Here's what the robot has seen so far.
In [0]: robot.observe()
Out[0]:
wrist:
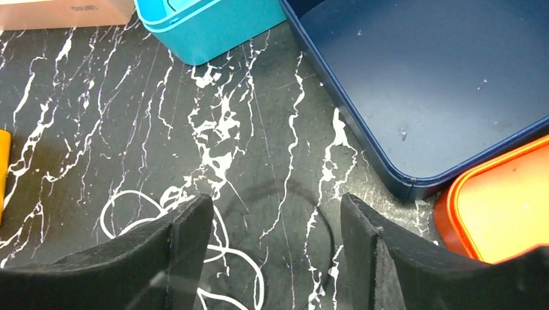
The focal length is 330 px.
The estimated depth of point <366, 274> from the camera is 3.9 in.
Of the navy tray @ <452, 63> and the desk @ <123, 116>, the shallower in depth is the navy tray.
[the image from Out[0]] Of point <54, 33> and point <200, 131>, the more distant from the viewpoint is point <54, 33>.
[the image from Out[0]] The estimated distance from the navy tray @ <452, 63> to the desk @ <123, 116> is 11.4 in.
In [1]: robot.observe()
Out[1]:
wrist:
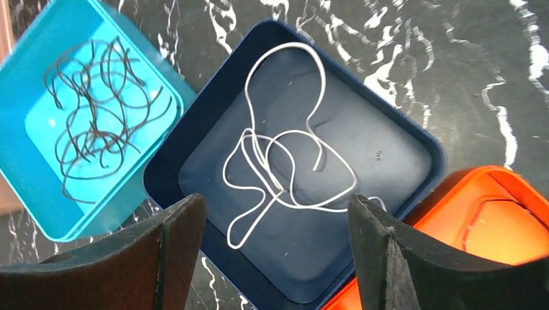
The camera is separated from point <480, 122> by 10.2 in.
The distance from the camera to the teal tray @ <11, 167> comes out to 13.2 in.
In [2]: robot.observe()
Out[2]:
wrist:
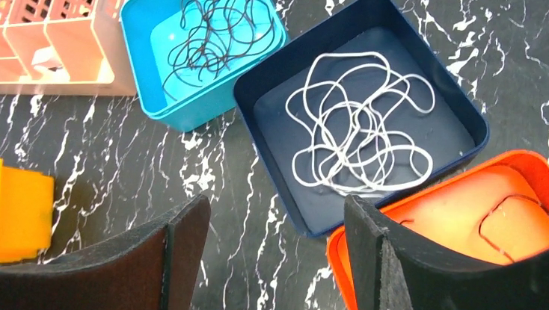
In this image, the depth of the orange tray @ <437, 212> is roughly 11.5 in.
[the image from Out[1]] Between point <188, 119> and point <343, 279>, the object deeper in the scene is point <188, 119>.
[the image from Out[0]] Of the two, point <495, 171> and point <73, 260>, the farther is point <495, 171>.
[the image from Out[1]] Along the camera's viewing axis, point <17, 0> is 16.4 in out.
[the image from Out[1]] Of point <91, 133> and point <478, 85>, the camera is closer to point <478, 85>.
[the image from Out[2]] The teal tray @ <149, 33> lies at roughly 19.0 in from the camera.
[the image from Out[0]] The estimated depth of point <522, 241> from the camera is 7.3 in.
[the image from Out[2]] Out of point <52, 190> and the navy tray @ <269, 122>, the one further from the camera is point <52, 190>.
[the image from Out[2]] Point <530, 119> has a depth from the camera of 11.3 in.
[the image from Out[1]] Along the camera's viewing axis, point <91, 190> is 14.2 in out.
